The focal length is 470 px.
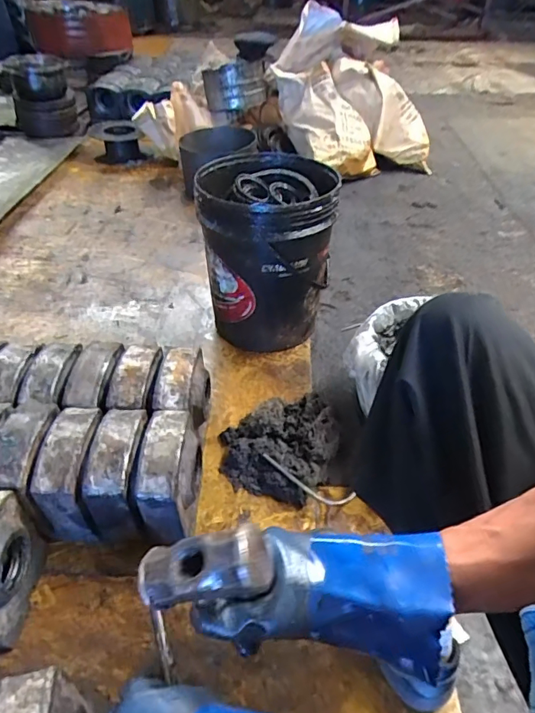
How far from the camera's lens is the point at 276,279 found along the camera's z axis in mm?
1032

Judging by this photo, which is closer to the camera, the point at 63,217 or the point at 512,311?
the point at 512,311

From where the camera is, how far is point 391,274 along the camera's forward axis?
148.1cm

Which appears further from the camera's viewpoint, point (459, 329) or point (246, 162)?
point (246, 162)

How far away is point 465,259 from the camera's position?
5.125 feet

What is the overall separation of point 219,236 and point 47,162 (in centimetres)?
186.0

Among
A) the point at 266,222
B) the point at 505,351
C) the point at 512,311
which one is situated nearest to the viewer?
the point at 505,351

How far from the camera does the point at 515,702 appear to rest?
0.645 m

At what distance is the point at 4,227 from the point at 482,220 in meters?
1.780

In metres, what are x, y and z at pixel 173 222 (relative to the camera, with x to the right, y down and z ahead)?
(-0.356, -0.507, 1.789)

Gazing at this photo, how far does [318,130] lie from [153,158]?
896mm

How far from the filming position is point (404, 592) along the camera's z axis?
1.226 ft

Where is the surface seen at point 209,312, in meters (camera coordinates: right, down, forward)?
(-0.159, -0.122, 1.296)

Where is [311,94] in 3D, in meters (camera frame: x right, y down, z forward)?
(0.212, -1.258, 2.290)

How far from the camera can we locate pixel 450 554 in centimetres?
38.9

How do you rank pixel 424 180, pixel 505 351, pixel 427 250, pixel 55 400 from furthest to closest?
pixel 424 180 → pixel 427 250 → pixel 55 400 → pixel 505 351

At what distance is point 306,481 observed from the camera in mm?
849

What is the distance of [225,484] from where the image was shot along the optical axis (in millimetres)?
879

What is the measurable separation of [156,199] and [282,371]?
1.265 metres

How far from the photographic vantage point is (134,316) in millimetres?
1270

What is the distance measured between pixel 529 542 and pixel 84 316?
1171 millimetres

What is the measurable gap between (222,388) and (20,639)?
56.9 cm
